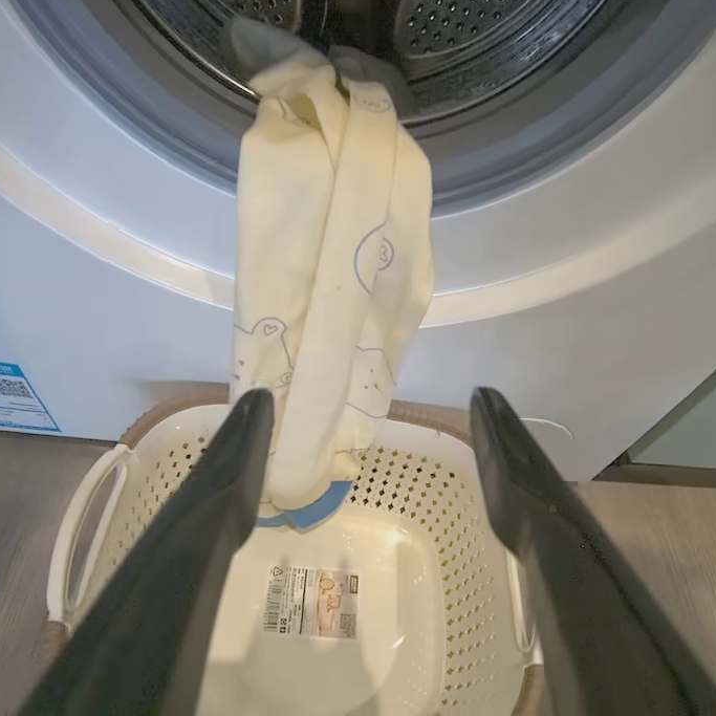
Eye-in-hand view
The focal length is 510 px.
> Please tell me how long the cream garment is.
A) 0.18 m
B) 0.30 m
B)
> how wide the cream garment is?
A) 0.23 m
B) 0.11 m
B)
